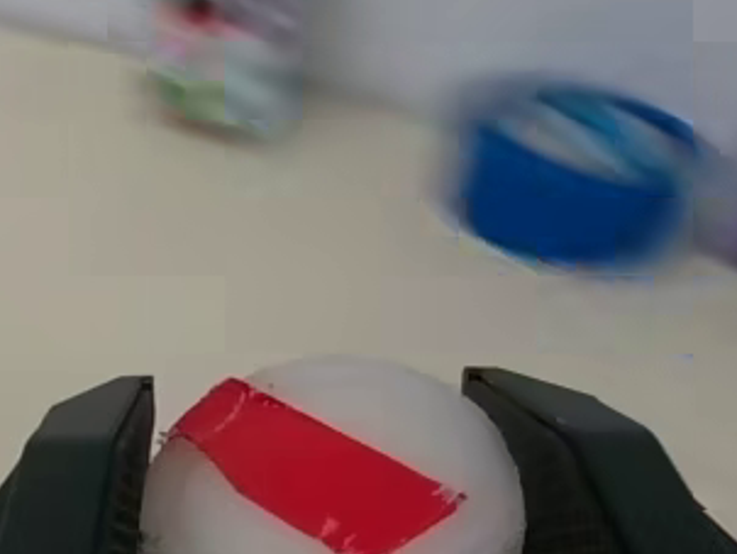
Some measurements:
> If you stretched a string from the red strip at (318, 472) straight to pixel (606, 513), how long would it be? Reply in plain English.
Straight-line distance, the red strip at (318, 472) to pixel (606, 513): 2.4 centimetres.
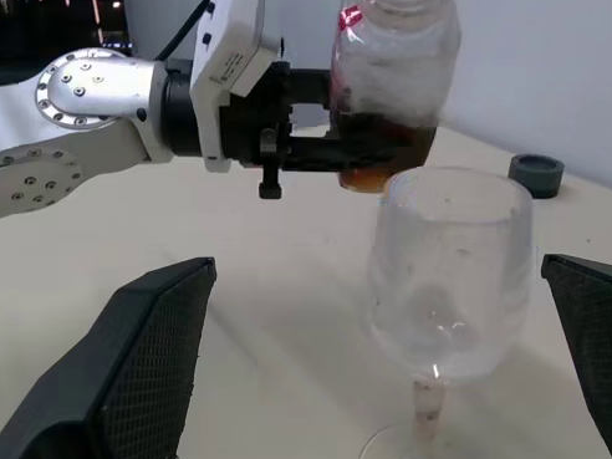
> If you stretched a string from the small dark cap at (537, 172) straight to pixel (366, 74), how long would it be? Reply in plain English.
Straight-line distance, the small dark cap at (537, 172) to pixel (366, 74): 36.8 centimetres.
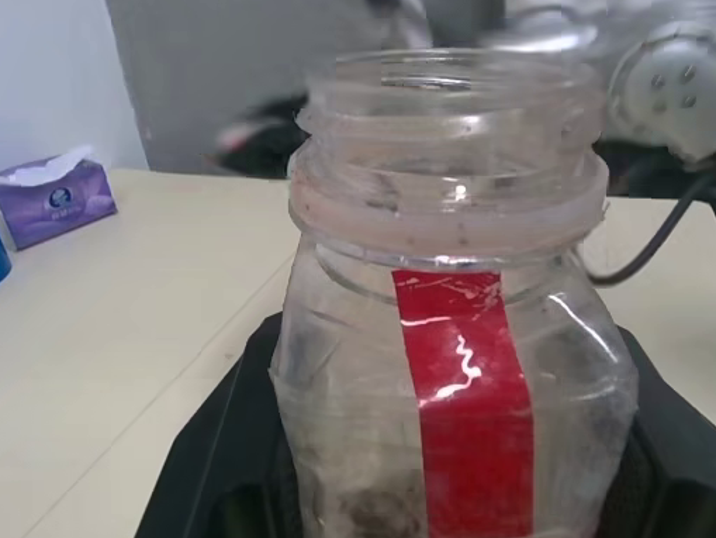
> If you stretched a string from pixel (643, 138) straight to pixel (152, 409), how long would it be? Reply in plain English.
Straight-line distance, pixel (643, 138) to pixel (152, 409): 32.2 centimetres.
